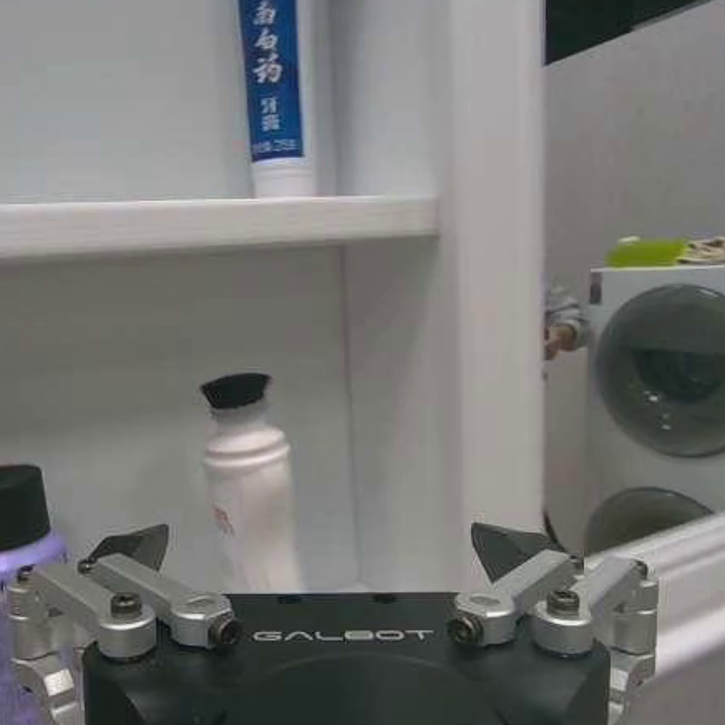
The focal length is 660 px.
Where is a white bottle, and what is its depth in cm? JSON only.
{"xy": [248, 503], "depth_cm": 28.9}
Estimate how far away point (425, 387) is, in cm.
31.5
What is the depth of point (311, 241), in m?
0.266
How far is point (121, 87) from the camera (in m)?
0.312
